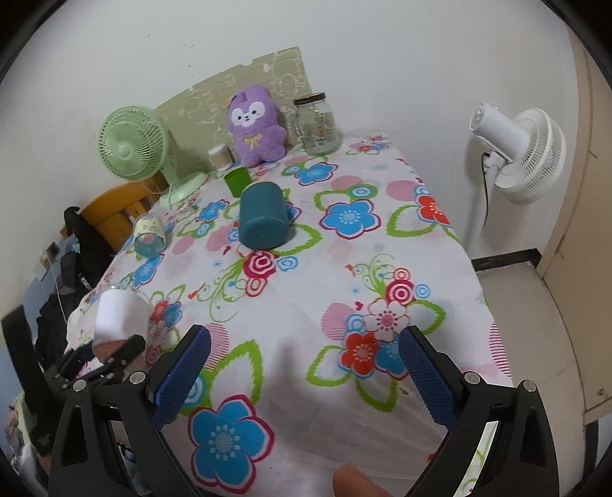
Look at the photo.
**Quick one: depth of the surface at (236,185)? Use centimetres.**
About 43.4 cm

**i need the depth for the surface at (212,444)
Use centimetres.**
About 14.4 cm

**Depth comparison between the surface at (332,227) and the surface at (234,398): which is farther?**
The surface at (332,227)

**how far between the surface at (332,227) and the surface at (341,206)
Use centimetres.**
About 4.8 cm

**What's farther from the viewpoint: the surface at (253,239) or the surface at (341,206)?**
The surface at (341,206)

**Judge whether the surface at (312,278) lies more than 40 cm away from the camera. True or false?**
False

